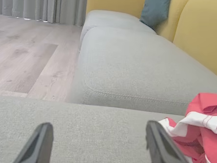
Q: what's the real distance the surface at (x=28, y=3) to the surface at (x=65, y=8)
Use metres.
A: approx 0.539 m
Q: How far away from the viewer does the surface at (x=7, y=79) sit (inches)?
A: It's 56.7 in away.
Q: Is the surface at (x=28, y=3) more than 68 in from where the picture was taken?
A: Yes
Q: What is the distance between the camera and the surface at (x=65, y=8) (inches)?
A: Somewhere near 145.2 in.
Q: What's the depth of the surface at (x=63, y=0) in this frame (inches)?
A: 143.6 in, roughly.
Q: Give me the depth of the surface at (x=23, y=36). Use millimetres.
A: It's 2548 mm away.
